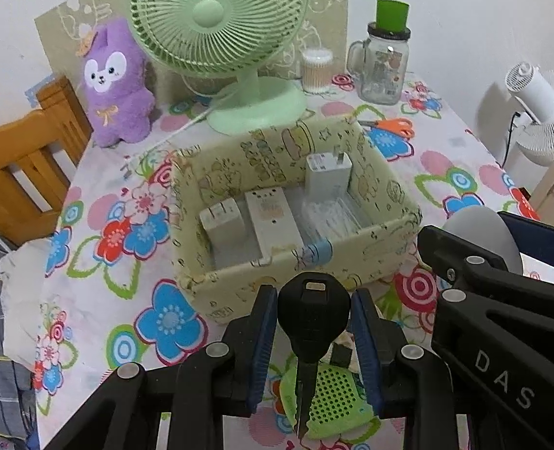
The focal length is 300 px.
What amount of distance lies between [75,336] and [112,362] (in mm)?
67

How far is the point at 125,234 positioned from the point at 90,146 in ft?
0.911

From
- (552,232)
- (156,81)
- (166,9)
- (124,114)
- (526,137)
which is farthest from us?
(526,137)

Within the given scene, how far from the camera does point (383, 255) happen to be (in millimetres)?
241

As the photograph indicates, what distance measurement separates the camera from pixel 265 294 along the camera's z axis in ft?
0.359

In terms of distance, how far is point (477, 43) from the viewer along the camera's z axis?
1.656ft

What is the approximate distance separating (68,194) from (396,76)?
58.8cm

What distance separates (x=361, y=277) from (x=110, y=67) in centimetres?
48.6

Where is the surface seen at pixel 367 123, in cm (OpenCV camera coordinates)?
(14.3, -16.2, 44.1)

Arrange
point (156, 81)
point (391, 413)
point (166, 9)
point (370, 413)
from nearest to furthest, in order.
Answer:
point (391, 413) < point (370, 413) < point (166, 9) < point (156, 81)

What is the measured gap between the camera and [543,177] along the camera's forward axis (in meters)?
0.947

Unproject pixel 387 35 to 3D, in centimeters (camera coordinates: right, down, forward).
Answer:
(16.1, -29.2, 36.6)

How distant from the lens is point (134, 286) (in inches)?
12.33

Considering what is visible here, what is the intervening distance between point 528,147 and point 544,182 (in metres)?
0.707

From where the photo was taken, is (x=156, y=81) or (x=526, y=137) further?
(x=526, y=137)

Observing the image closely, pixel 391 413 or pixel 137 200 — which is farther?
pixel 137 200

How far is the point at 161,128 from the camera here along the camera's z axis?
1.612 feet

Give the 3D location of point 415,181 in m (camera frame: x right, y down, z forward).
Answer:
(0.183, -0.057, 0.362)

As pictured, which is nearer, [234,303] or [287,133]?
[234,303]

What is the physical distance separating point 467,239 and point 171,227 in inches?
8.11

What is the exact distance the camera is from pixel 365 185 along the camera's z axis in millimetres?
293

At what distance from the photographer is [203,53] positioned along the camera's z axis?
11.87 inches

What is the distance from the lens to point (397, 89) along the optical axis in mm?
439
